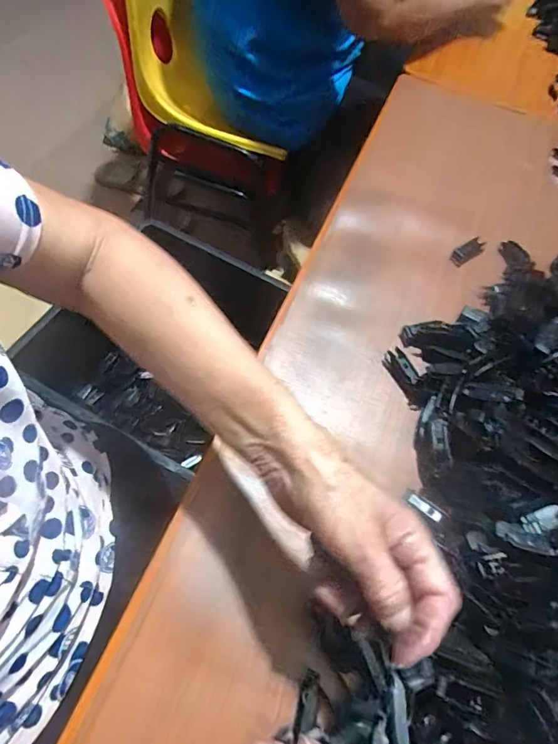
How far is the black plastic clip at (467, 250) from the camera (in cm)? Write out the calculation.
Endpoints: (451, 263), (485, 242)
Physical size ≈ 4.8 cm
Apparent size = √((485 - 451)² + (263 - 242)²) = 40 px
Focal length ≈ 440 px
Depth = focal length · physical size / apparent size = 440 · 4.8 / 40 = 52.8 cm
